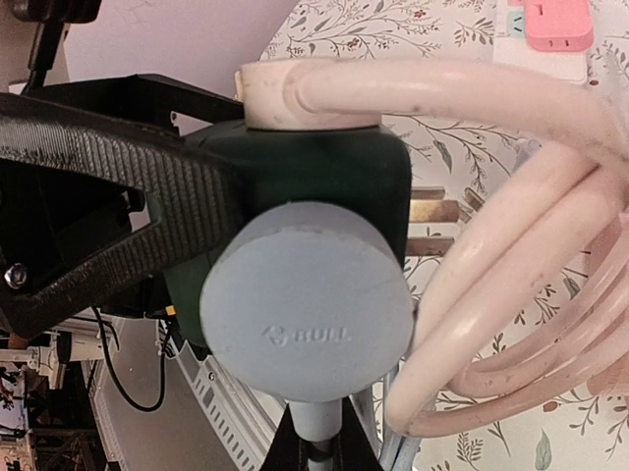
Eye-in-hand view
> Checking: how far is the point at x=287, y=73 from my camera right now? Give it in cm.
6.0 centimeters
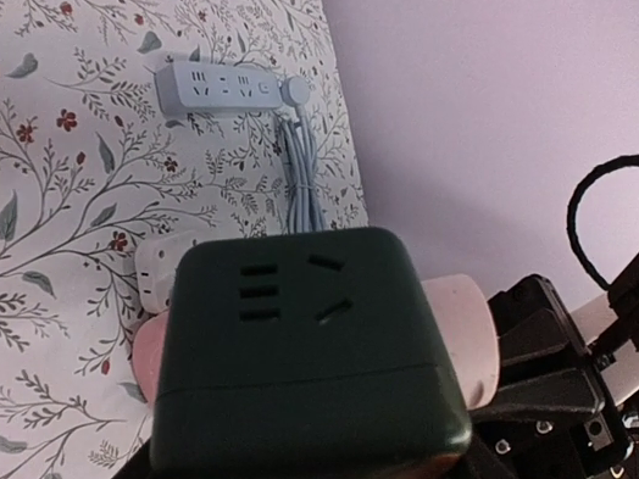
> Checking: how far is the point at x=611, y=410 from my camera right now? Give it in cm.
14.0 centimeters
